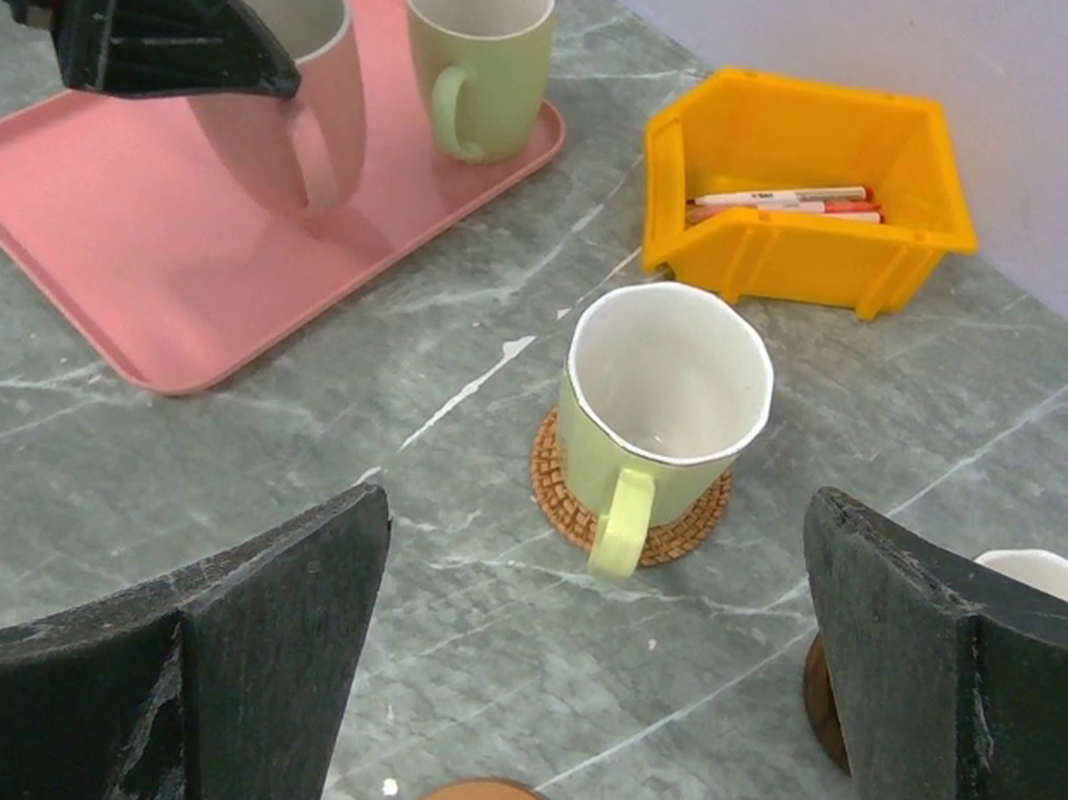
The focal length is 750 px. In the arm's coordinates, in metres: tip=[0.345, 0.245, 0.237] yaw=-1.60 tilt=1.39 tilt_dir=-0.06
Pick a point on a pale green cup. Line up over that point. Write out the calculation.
Pale green cup: at (496, 68)
Where the gripper would land: (544, 690)
Gap right in the picture: about -0.048 m
Gap up in the picture: about 0.302 m
Picture right, in the arm's axes = (cos(yaw), sin(yaw)) = (cos(-1.60), sin(-1.60)) = (-0.029, -1.000)
Picture up, in the arm's axes = (-sin(yaw), cos(yaw)) = (1.000, -0.029)
Move = gap right * picture right + gap up * picture up = -0.048 * (-0.029, -1.000) + 0.302 * (1.000, -0.029) = (0.303, 0.039) m
Goal = tip + move = (0.345, 0.245) + (0.303, 0.039) = (0.648, 0.284) m
Distance to move = sqrt(0.303^2 + 0.039^2) = 0.305 m
Lined up before the move (within 0.02 m)? 0.305 >= 0.02, so no
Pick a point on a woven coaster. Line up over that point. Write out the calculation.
Woven coaster: at (571, 518)
Where the gripper would land: (544, 690)
Gap right in the picture: about 0.010 m
Gap up in the picture: about 0.082 m
Picture right, in the arm's axes = (cos(yaw), sin(yaw)) = (cos(-1.60), sin(-1.60)) = (-0.029, -1.000)
Picture up, in the arm's axes = (-sin(yaw), cos(yaw)) = (1.000, -0.029)
Move = gap right * picture right + gap up * picture up = 0.010 * (-0.029, -1.000) + 0.082 * (1.000, -0.029) = (0.082, -0.012) m
Goal = tip + move = (0.345, 0.245) + (0.082, -0.012) = (0.427, 0.233) m
Distance to move = sqrt(0.082^2 + (-0.012)^2) = 0.083 m
Lined up before the move (within 0.02 m)? 0.083 >= 0.02, so no
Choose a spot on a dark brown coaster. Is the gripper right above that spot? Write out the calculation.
Dark brown coaster: at (816, 714)
Where the gripper would land: (544, 690)
Gap right in the picture: about 0.129 m
Gap up in the picture: about -0.008 m
Picture right, in the arm's axes = (cos(yaw), sin(yaw)) = (cos(-1.60), sin(-1.60)) = (-0.029, -1.000)
Picture up, in the arm's axes = (-sin(yaw), cos(yaw)) = (1.000, -0.029)
Move = gap right * picture right + gap up * picture up = 0.129 * (-0.029, -1.000) + (-0.008) * (1.000, -0.029) = (-0.012, -0.129) m
Goal = tip + move = (0.345, 0.245) + (-0.012, -0.129) = (0.333, 0.116) m
Distance to move = sqrt((-0.012)^2 + (-0.129)^2) = 0.130 m
Lined up (within 0.02 m)? 0.130 >= 0.02, so no
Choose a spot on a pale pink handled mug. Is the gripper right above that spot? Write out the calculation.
Pale pink handled mug: at (288, 145)
Where the gripper would land: (544, 690)
Gap right in the picture: about -0.133 m
Gap up in the picture: about 0.215 m
Picture right, in the arm's axes = (cos(yaw), sin(yaw)) = (cos(-1.60), sin(-1.60)) = (-0.029, -1.000)
Picture up, in the arm's axes = (-sin(yaw), cos(yaw)) = (1.000, -0.029)
Move = gap right * picture right + gap up * picture up = -0.133 * (-0.029, -1.000) + 0.215 * (1.000, -0.029) = (0.219, 0.127) m
Goal = tip + move = (0.345, 0.245) + (0.219, 0.127) = (0.564, 0.372) m
Distance to move = sqrt(0.219^2 + 0.127^2) = 0.253 m
Lined up (within 0.02 m)? 0.253 >= 0.02, so no
